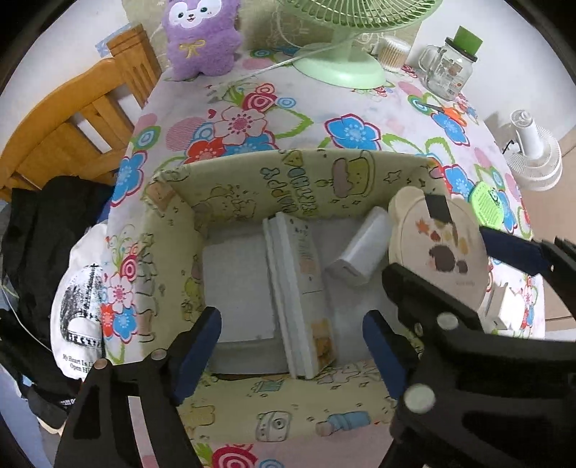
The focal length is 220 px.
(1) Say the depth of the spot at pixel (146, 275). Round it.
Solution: about 10 centimetres
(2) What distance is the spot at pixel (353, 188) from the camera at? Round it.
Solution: about 15 centimetres
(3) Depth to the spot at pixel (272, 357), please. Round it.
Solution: about 17 centimetres
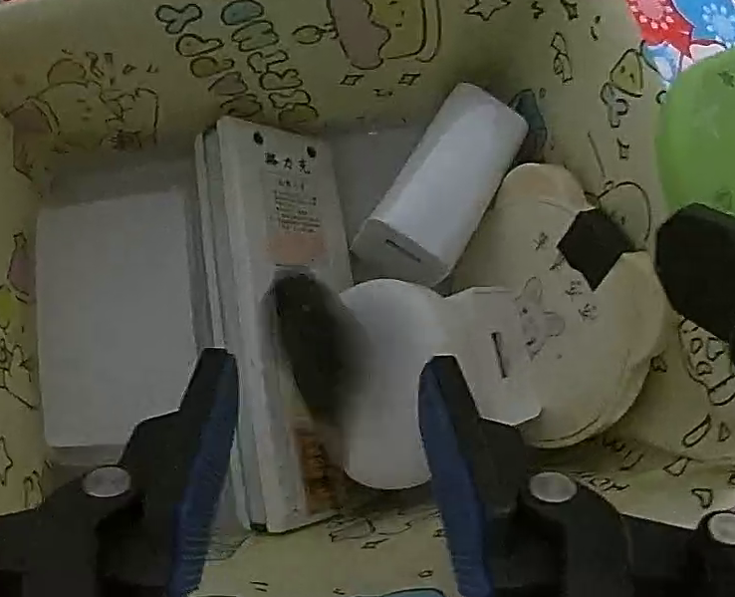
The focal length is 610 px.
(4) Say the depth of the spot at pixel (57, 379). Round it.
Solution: about 17 centimetres
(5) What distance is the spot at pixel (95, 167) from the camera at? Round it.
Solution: about 19 centimetres
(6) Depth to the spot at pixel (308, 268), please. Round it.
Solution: about 18 centimetres
